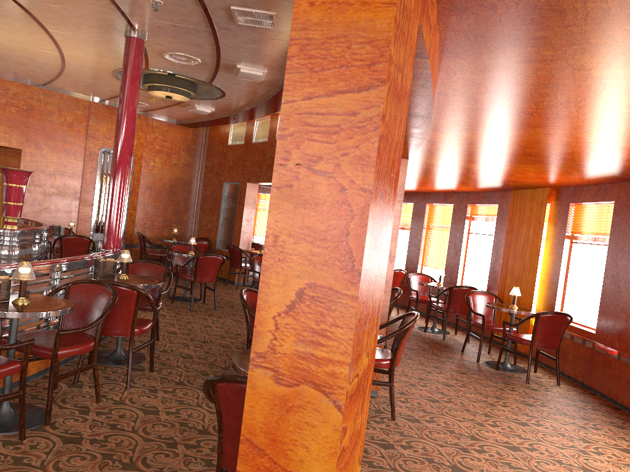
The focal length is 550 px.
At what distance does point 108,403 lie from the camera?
377cm

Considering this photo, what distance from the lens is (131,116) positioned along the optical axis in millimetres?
5880

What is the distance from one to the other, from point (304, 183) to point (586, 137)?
316cm

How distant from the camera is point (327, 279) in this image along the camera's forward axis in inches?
53.3

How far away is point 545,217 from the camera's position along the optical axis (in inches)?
286

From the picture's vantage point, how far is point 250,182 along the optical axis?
1072cm

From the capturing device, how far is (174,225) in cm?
1198

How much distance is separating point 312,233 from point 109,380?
3.48m

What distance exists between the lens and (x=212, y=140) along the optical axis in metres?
12.1

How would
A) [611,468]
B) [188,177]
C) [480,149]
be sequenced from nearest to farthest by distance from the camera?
[611,468] < [480,149] < [188,177]

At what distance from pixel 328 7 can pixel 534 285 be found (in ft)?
21.2

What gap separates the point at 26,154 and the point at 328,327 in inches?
380

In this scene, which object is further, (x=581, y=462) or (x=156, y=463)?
(x=581, y=462)

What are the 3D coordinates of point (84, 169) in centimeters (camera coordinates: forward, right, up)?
(1023, -432, 138)

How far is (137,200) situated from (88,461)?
885 centimetres

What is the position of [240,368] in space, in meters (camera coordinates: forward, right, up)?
(2.48, -0.34, -0.57)

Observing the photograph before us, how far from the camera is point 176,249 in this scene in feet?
29.1

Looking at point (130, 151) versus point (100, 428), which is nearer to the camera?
point (100, 428)

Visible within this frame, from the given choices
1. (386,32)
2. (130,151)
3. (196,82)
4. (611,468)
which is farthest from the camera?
(196,82)

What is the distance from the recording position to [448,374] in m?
5.80

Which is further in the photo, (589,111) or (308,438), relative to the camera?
(589,111)

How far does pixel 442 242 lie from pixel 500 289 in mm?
2046

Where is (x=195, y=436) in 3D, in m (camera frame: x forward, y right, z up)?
(3.41, -0.75, -1.21)
